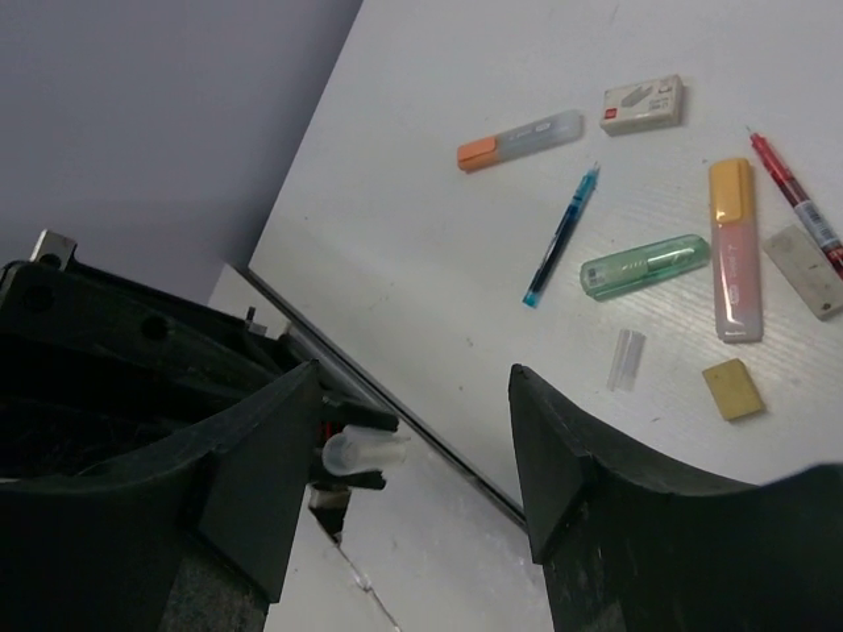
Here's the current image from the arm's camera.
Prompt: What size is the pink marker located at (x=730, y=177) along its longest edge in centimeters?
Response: It's about 12 centimetres long.

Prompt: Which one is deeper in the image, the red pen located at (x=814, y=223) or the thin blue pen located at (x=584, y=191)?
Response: Farther: the thin blue pen

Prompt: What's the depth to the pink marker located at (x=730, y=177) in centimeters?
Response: 32 centimetres from the camera.

